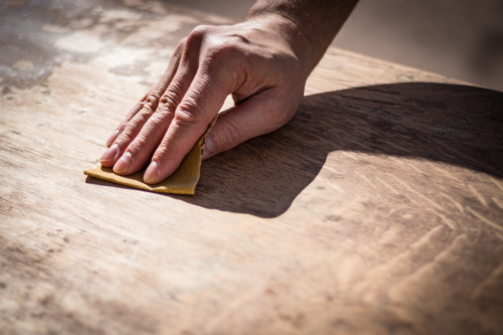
**Need to know the nearer one: the yellow sandpaper or point (453, 282).**
point (453, 282)

**Quick one: depth of point (393, 205) in inches? Leave out the unit.**
9.8

**Camera-to-point (73, 107) range in inches? Leave out the unit.**
13.9

**Depth of point (479, 231) from the viewer in inches? Leave out the unit.**
9.1

**Can you estimate how far the yellow sandpaper at (170, 183) is from point (73, 107) in inches? Leave out the unit.**
6.6

